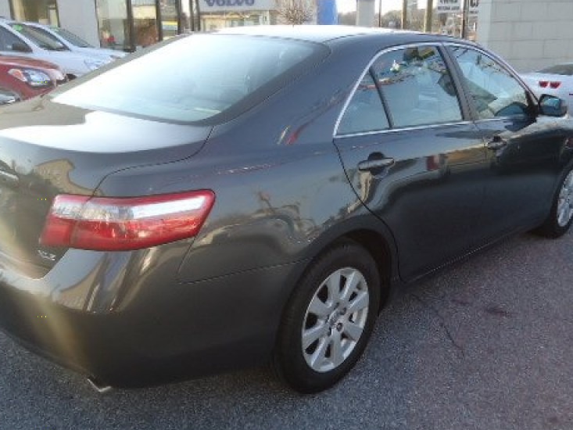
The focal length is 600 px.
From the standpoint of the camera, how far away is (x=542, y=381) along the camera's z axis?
9.55 feet

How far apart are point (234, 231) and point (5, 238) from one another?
0.90 m

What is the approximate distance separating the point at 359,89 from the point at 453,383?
4.80ft

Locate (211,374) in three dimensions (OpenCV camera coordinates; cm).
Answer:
(-29, 62, 233)

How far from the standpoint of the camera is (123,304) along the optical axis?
2008mm

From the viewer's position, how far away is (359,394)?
277cm

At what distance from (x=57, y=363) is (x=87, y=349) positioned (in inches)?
9.8

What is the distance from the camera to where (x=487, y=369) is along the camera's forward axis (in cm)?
301

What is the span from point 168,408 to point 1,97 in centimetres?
460

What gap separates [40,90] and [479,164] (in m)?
6.52

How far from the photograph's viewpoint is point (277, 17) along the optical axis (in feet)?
190

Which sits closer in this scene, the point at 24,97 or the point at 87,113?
the point at 87,113

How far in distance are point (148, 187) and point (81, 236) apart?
0.91 feet

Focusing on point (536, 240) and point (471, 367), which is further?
point (536, 240)

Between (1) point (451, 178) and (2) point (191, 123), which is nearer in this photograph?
(2) point (191, 123)

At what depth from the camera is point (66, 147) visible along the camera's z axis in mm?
2140

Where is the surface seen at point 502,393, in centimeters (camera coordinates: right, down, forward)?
(100, 83, 281)

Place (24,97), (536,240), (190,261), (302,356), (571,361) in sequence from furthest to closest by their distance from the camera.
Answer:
(24,97)
(536,240)
(571,361)
(302,356)
(190,261)

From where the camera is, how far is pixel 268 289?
231 cm

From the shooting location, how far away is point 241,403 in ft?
8.73

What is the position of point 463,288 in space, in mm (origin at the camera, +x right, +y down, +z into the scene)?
(1158, 480, 3963)

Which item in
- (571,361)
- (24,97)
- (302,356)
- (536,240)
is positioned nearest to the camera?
(302,356)

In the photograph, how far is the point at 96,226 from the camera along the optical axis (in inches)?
78.3
